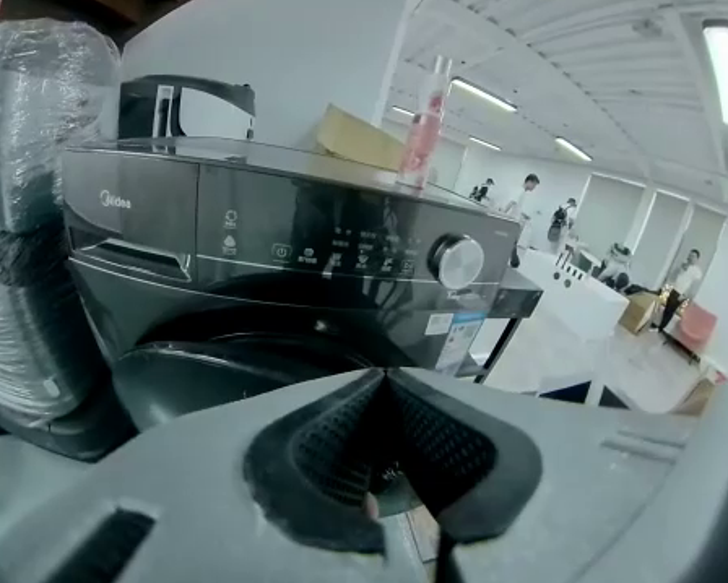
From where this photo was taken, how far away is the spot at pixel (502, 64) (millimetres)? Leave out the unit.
1987
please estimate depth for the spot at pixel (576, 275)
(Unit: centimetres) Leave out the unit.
247.8
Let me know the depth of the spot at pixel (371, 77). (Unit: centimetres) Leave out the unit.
119.9
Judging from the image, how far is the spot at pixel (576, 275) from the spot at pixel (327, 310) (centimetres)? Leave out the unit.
348.6
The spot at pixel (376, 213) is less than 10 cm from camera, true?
no
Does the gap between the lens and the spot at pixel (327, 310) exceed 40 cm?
no
